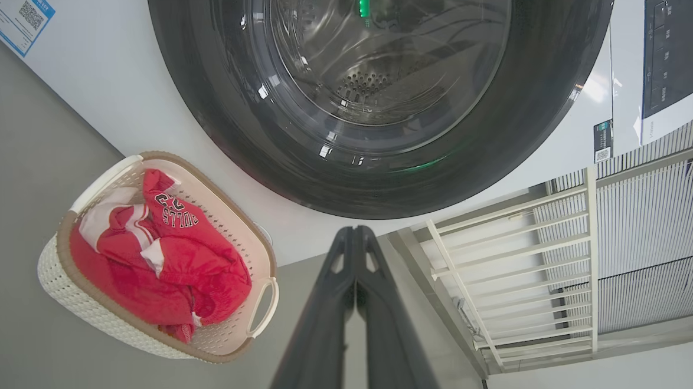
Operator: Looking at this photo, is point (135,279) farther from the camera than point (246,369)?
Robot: no
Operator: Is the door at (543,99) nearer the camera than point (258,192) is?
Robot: yes
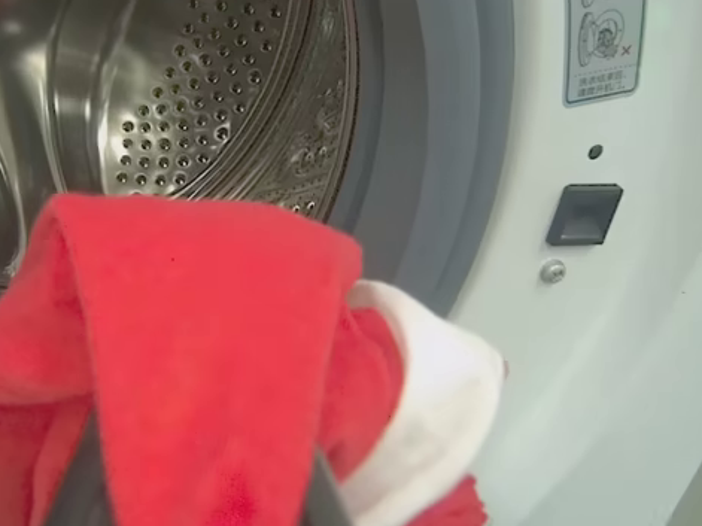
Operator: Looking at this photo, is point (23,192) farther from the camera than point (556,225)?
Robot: yes
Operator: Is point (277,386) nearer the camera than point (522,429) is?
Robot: yes
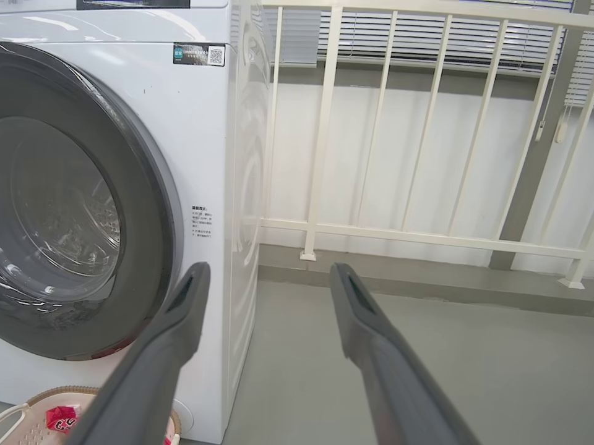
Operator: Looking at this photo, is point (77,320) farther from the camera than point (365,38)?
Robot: no
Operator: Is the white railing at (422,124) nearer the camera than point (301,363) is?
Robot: no
